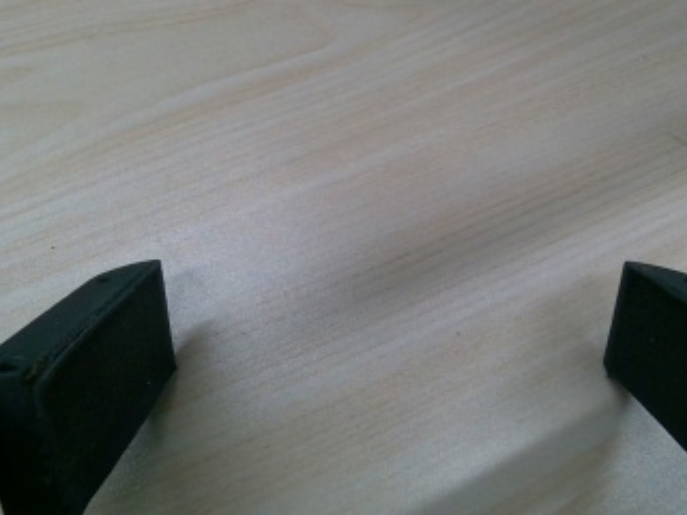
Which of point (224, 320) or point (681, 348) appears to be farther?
point (224, 320)

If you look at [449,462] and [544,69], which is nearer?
[449,462]

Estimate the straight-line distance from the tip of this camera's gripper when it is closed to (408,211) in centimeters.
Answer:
2.0

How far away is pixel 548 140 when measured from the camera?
12.5 centimetres

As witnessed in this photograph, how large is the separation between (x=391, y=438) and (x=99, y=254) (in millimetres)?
79

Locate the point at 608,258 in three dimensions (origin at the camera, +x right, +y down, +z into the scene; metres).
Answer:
(0.063, 0.000, 0.109)

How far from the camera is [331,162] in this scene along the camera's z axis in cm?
12.2

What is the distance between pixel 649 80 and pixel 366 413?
125mm

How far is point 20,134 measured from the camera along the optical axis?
0.127 m

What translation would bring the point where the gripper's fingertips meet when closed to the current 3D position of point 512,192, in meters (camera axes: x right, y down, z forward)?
(0.032, -0.024, 0.004)

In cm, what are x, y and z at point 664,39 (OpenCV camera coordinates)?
(9.9, -6.7, 14.1)

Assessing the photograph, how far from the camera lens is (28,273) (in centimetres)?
10.9

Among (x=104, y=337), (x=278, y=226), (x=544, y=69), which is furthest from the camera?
(x=544, y=69)

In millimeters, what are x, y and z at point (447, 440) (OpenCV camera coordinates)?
(21, 36, 92)

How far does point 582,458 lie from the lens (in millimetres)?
90

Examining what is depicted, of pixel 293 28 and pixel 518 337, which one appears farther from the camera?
pixel 293 28

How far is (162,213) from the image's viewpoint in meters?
0.116

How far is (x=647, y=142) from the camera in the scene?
4.88 inches

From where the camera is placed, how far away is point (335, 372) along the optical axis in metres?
0.098

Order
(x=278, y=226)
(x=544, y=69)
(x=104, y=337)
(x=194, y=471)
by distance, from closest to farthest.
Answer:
(x=104, y=337)
(x=194, y=471)
(x=278, y=226)
(x=544, y=69)

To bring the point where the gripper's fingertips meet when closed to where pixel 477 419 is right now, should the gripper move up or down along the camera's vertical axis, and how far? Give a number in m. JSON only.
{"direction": "down", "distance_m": 0.025}

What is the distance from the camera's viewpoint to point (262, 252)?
11.1cm

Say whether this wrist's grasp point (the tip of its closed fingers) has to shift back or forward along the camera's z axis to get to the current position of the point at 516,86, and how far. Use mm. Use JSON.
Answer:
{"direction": "forward", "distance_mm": 20}

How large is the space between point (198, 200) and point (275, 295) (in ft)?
0.108

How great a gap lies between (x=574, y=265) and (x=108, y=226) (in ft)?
0.368

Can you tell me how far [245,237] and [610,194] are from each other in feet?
0.302

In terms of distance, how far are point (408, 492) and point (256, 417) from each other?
3.3cm
